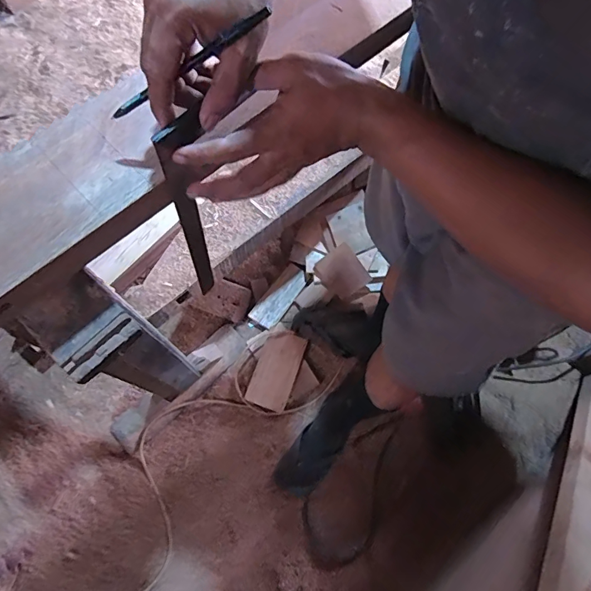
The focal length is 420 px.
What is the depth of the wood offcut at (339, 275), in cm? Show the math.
Endpoints: (326, 254), (359, 291)
Physical size ≈ 14.3 cm
Size in pixels = sqrt((359 - 326)^2 + (291 - 254)^2) = 50 px
Distance = focal length * physical size / size in pixels = 420 * 14.3 / 50 = 120.1 cm
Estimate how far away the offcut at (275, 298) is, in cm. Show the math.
Endpoints: (303, 271), (256, 325)
Physical size ≈ 20.2 cm
Size in pixels = sqrt((303 - 256)^2 + (325 - 271)^2) = 72 px
Distance = focal length * physical size / size in pixels = 420 * 20.2 / 72 = 117.8 cm
